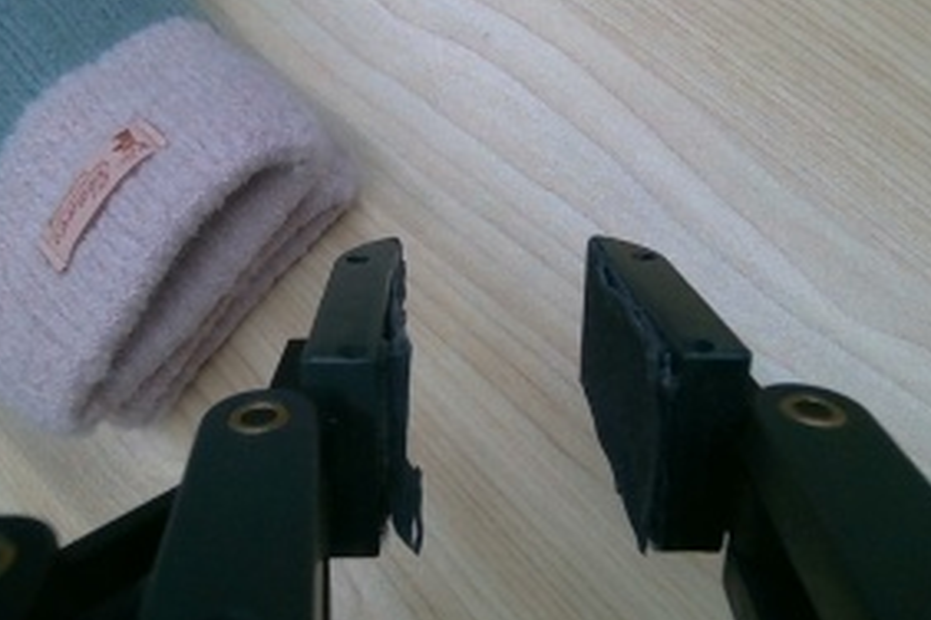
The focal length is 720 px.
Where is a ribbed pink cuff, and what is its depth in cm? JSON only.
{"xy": [87, 338], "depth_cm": 13.1}
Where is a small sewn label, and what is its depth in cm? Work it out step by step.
Location: (137, 140)
Endpoints: (46, 253), (147, 127)
Size in the image = sqrt((147 - 46)^2 + (253 - 127)^2) = 161 px
True size: about 3.0 cm
Depth = focal length * true size / size in the image = 720 * 3.0 / 161 = 13.4 cm
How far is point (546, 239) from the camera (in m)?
0.170
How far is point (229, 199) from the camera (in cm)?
14.7
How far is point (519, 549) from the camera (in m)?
0.151
